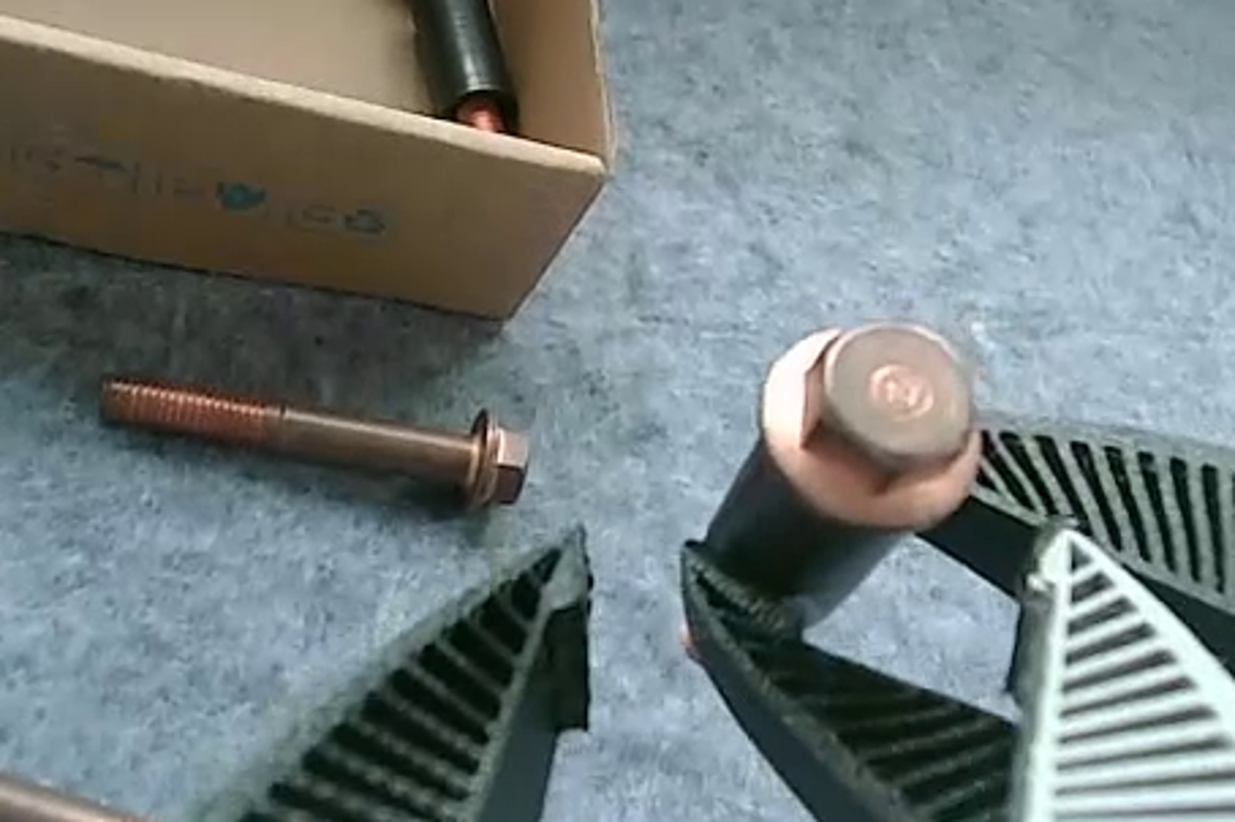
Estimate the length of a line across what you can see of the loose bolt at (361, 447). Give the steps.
Actual size: about 7.0 cm
Edge pixels: (125, 426), (526, 463)
Size in pixels = sqrt((526 - 125)^2 + (463 - 426)^2) = 403 px
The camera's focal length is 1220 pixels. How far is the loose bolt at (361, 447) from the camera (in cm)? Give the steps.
Depth = focal length * actual size / size in pixels = 1220 * 7.0 / 403 = 21.2 cm
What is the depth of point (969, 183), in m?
0.360
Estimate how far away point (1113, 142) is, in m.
0.406
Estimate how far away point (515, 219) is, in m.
0.233
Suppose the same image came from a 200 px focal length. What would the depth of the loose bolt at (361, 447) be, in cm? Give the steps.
Depth = focal length * actual size / size in pixels = 200 * 7.0 / 403 = 3.5 cm
